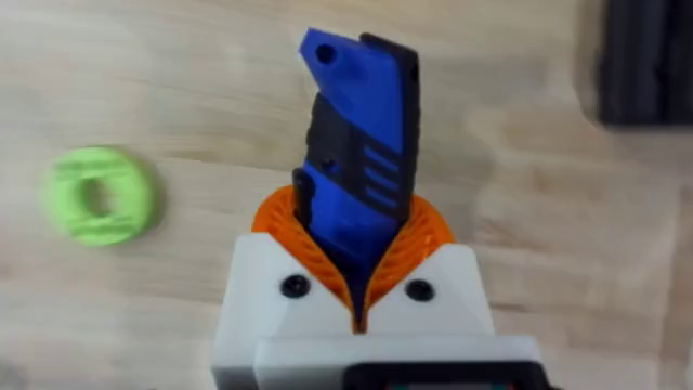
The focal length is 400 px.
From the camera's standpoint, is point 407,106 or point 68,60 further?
point 68,60

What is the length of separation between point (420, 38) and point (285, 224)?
26.6 centimetres

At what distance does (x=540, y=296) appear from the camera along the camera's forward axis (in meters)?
0.39

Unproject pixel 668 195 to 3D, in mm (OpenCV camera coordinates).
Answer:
(311, 6, 387)

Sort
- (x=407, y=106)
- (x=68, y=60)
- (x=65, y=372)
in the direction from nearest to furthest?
(x=407, y=106) → (x=68, y=60) → (x=65, y=372)

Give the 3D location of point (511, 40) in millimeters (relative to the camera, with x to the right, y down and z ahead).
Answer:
(148, -138, 365)

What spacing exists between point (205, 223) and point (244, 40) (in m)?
0.17

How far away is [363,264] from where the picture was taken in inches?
6.59

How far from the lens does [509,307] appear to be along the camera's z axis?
15.47 inches

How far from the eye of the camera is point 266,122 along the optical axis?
0.37 meters

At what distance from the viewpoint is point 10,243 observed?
14.54 inches

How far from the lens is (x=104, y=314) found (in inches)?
14.95

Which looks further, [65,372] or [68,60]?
[65,372]

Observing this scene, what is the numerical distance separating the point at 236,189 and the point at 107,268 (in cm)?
14.5

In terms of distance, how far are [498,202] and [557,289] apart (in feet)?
0.35

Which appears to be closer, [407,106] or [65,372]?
[407,106]

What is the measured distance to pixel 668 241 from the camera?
392 mm

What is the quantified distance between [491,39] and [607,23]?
0.09 metres

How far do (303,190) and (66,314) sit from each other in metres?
0.35

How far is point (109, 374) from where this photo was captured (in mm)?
385

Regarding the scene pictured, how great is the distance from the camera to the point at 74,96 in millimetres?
356

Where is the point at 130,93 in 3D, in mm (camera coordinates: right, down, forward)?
(-199, -87, 358)

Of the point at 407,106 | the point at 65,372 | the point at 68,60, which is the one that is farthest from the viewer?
the point at 65,372
